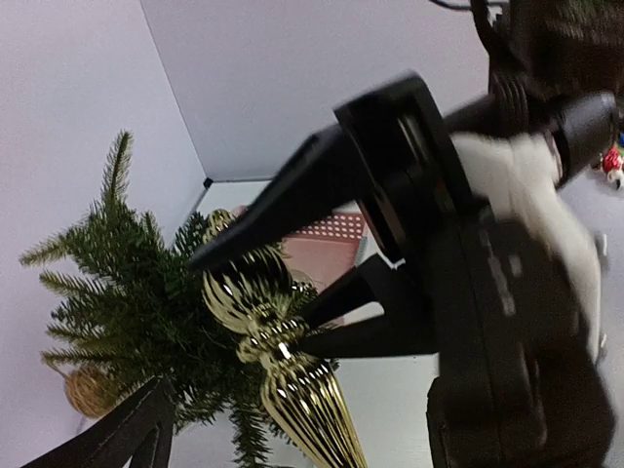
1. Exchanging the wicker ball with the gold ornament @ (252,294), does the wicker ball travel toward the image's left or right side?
right
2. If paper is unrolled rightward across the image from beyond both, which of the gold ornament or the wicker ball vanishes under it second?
the gold ornament
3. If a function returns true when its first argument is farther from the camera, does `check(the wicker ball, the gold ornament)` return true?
yes
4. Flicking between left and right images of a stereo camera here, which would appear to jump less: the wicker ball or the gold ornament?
the wicker ball
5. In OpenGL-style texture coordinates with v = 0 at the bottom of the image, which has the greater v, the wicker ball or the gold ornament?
the gold ornament
